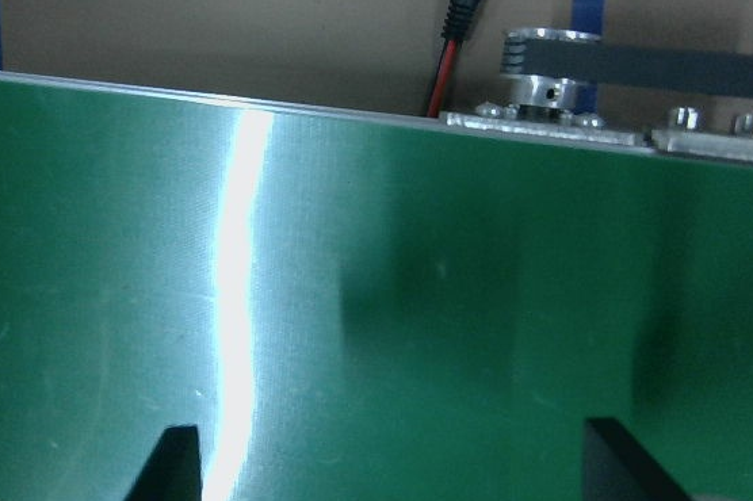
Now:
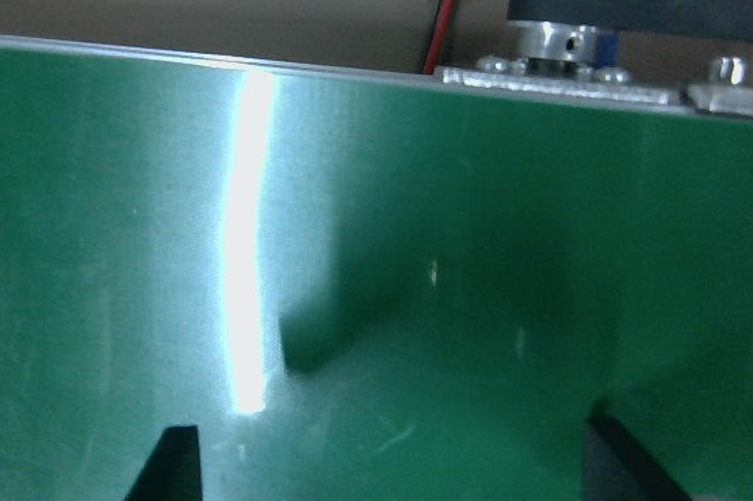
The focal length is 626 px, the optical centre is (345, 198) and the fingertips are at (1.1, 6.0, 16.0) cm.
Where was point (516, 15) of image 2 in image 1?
[508, 69]
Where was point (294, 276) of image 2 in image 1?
[290, 284]
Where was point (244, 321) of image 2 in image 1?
[241, 324]
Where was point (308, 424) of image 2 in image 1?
[304, 417]
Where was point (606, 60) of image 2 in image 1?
[587, 106]
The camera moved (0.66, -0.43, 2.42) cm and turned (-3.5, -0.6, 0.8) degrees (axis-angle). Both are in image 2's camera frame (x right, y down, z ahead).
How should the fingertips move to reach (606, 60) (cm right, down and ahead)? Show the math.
In image 1: (587, 106)
Lens distortion: small
Without the rotation = (587, 106) rotated by (3.5, 0.6, -0.8) degrees = (596, 63)
Parallax in x = 596 - 606 = -10 px
Pixels from centre = 596 - 345 = 251 px
Depth = (focal length × move right - pixels from centre × move ahead) / parallax = (626 × 0.66 - 251 × 2.42) / (-10) = (413.16 - 607.42) / (-10) = -194.26 / (-10) = 19.4 cm
Right of the camera = (x - centre x) × depth / focal length = (606 - 345) × 19.4 / 626 = 8.1 cm
Down from the camera = (y - centre y) × depth / focal length = (60 - 198) × 19.4 / 626 = -4.3 cm
From the fingertips = (right, down, depth) - fingertips = (8.1, -4.3, 19.4) - (1.1, 6.0, 16.0) = (7.0, -10.3, 3.4) cm
Between the fingers? no
